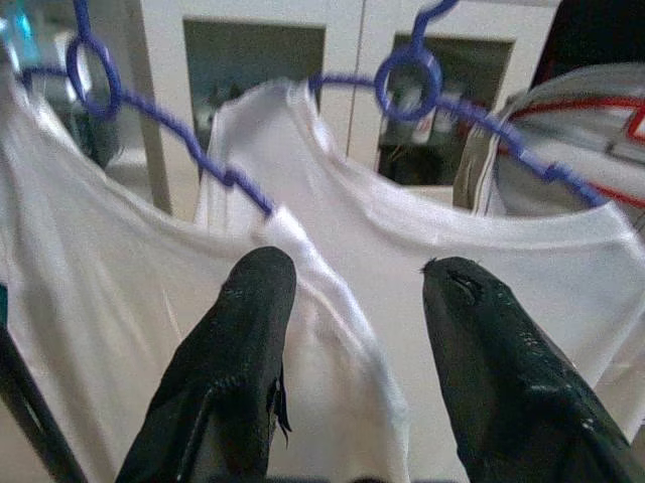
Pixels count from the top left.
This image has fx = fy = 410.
point 554,93 distance from lens (centimetres)	40.1
distance between point 431,278 and point 536,112 (centimetres)	40.4
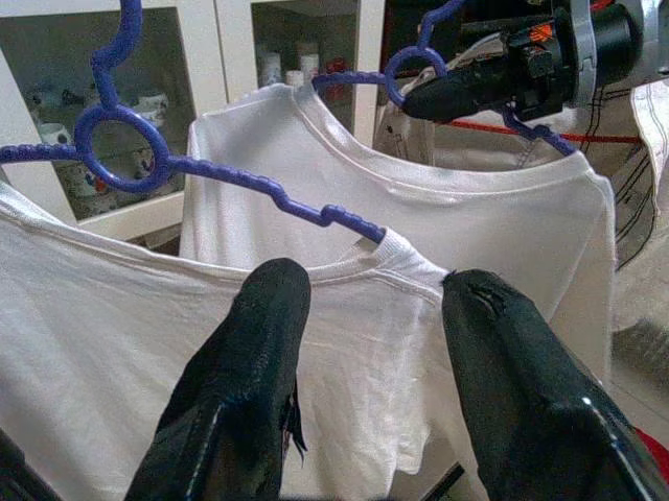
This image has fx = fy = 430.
point 168,351 distance from lens (centimetres)	29.4
distance between point 581,102 and point 161,142 (centimetres)	25.7
